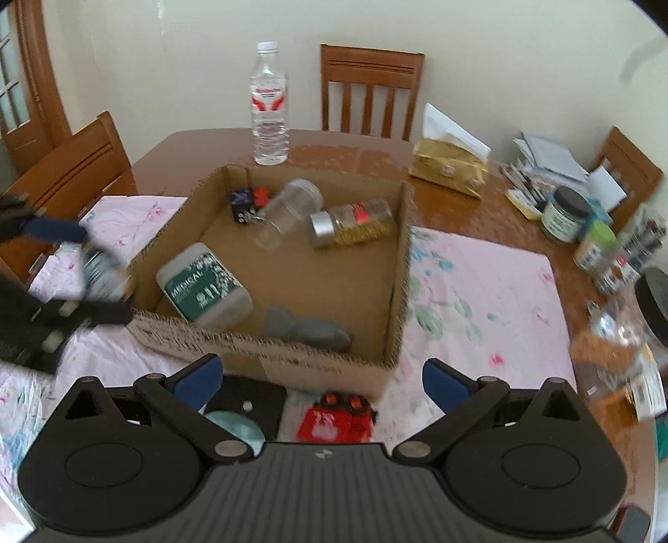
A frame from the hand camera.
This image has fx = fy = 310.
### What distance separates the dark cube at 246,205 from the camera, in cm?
approx. 37.1cm

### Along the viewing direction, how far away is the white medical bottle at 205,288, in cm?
approx. 26.4cm

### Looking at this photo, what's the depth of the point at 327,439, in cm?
approx. 20.3cm

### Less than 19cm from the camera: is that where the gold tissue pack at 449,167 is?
no

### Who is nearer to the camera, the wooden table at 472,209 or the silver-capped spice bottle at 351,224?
the silver-capped spice bottle

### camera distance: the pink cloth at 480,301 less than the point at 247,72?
yes

